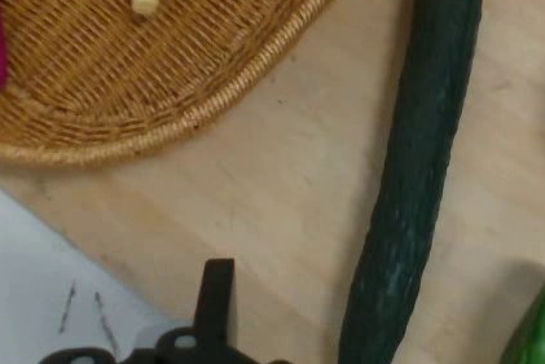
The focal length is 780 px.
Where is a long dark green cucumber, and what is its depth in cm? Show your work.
Position in the image: (413, 152)
Edges: (387, 150), (449, 163)
Size in the image = sqrt((449 - 387)^2 + (163 - 150)^2) = 63 px
Real size ≈ 3.4 cm
Distance = focal length * real size / size in the image = 780 * 3.4 / 63 = 42.1 cm
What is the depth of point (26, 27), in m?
0.491
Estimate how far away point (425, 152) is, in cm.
42.2
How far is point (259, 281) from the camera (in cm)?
44.4
